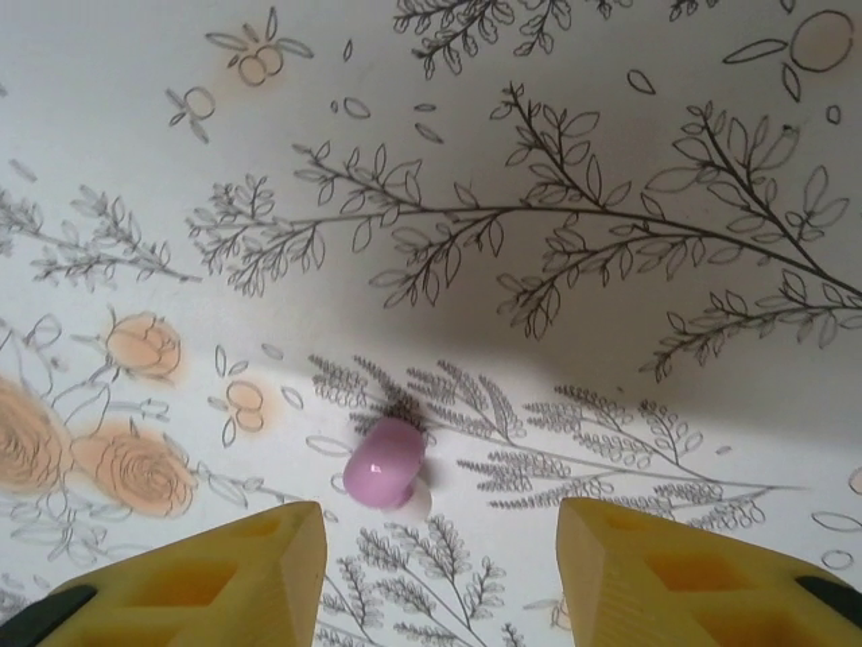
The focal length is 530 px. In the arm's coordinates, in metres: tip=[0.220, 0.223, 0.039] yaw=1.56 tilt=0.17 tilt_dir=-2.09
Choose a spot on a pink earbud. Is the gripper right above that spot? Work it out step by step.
Pink earbud: at (381, 471)
Where the gripper would land: (458, 434)
Gap right in the image ≈ -0.015 m
Gap up in the image ≈ -0.003 m
Image right, in the arm's axes = (cos(yaw), sin(yaw)) = (cos(1.56), sin(1.56)) = (0.011, 1.000)
Image up, in the arm's axes = (-sin(yaw), cos(yaw)) = (-1.000, 0.011)
Move = gap right × image right + gap up × image up = -0.015 × (0.011, 1.000) + (-0.003) × (-1.000, 0.011) = (0.003, -0.015) m
Target = tip + move = (0.220, 0.223) + (0.003, -0.015) = (0.223, 0.208) m
Distance to move = √(0.003² + (-0.015)²) = 0.015 m
Lined up (within 0.02 m)? 0.015 < 0.02, so yes
